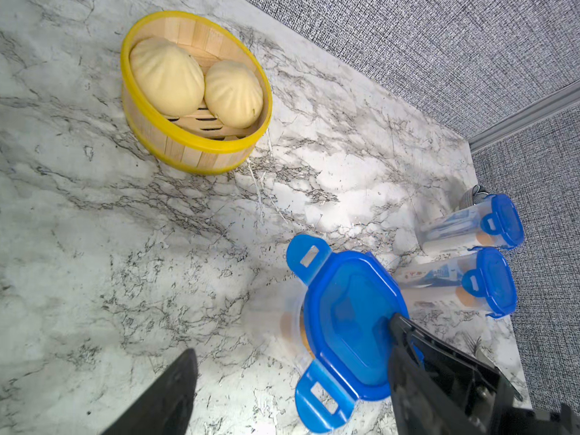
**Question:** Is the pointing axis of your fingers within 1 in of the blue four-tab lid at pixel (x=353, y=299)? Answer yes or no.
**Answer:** No

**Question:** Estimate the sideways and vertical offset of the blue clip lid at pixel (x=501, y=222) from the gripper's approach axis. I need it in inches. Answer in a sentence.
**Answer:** To center the blue clip lid at pixel (x=501, y=222) on the tool axis, the gripper moves 13.1 in to the right and 3.3 in down.

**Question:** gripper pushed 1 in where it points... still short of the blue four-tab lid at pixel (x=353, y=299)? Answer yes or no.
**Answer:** Yes

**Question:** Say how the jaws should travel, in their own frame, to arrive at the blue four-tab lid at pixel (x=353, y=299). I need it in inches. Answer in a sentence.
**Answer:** The TCP reaches the blue four-tab lid at pixel (x=353, y=299) after a tool-frame translation of 1.7 in to the right, 1.0 in down and 2.2 in forward.

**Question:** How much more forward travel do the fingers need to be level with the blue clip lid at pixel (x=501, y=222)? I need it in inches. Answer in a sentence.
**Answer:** Measured along the approach axis, the fingertips are short of the blue clip lid at pixel (x=501, y=222) by 10.8 in.

